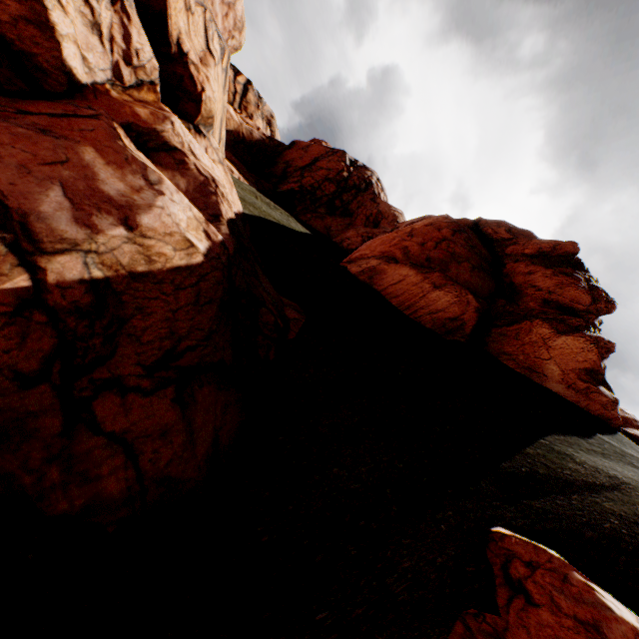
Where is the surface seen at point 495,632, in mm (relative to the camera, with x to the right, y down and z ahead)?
(2396, 4256, 4344)

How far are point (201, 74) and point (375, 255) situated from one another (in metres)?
11.0

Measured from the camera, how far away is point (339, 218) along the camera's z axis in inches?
1251

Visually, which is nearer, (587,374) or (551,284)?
(587,374)

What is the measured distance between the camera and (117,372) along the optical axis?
5.25 metres

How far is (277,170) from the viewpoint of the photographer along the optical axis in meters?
33.2

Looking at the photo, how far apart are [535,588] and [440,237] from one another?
1426 cm

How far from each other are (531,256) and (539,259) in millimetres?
419

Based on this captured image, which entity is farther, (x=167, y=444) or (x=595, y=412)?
(x=595, y=412)

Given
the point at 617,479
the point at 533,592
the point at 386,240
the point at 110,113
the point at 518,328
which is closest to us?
the point at 533,592

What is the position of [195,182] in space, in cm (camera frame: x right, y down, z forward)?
(-327, -361, 841)

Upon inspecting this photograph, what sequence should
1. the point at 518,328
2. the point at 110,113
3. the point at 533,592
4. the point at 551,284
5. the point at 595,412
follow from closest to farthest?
the point at 533,592
the point at 110,113
the point at 595,412
the point at 518,328
the point at 551,284

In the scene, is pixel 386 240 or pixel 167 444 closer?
pixel 167 444

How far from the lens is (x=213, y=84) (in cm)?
1285

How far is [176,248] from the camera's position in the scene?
619cm

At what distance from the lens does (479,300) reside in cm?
1515

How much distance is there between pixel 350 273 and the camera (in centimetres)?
1623

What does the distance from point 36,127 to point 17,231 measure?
323cm

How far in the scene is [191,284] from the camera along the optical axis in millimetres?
6430

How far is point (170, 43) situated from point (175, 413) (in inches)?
483

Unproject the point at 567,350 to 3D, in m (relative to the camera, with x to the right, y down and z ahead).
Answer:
(9.38, 1.19, 12.08)

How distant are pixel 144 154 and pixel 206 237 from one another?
3.04m

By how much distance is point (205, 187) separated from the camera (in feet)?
27.9
